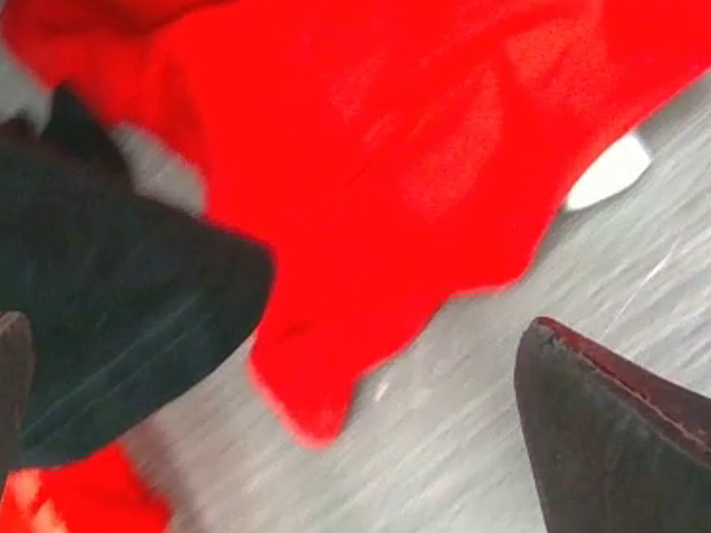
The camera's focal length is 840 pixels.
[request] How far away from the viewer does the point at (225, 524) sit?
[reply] 35.7 centimetres.
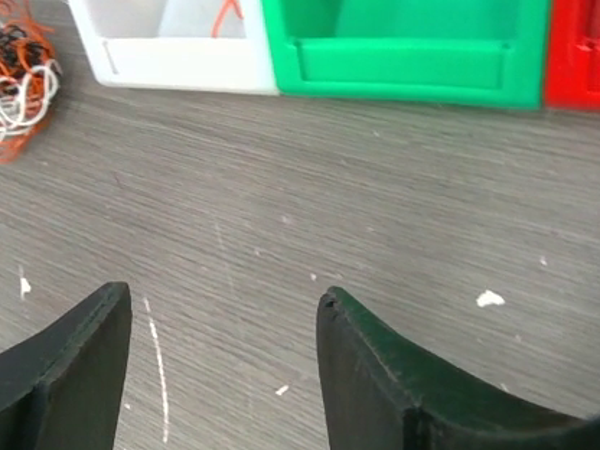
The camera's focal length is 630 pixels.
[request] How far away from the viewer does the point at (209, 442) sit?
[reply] 31.6 centimetres.
